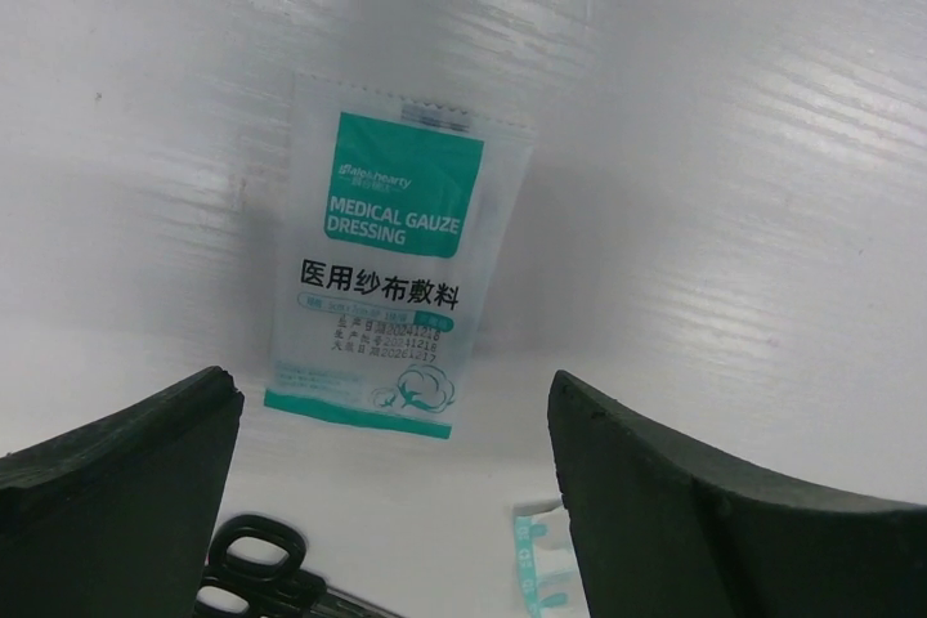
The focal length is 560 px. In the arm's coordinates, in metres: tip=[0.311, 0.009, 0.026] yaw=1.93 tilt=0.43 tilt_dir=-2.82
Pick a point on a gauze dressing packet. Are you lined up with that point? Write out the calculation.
Gauze dressing packet: at (406, 166)
Going straight down, the gripper lands at: (391, 345)
Error right in the image ≈ 0.004 m
Error up in the image ≈ 0.052 m
Image right, in the arm's axes = (cos(yaw), sin(yaw)) = (cos(1.93), sin(1.93)) = (-0.352, 0.936)
Image up, in the arm's axes = (-sin(yaw), cos(yaw)) = (-0.936, -0.352)
Move = error right * image right + error up * image up = 0.004 * (-0.352, 0.936) + 0.052 * (-0.936, -0.352) = (-0.050, -0.015) m
New position = tip + move = (0.311, 0.009) + (-0.050, -0.015) = (0.261, -0.006) m
Distance to move = sqrt((-0.050)^2 + (-0.015)^2) = 0.052 m
Lined up (within 0.02 m)? 0.052 >= 0.02, so no
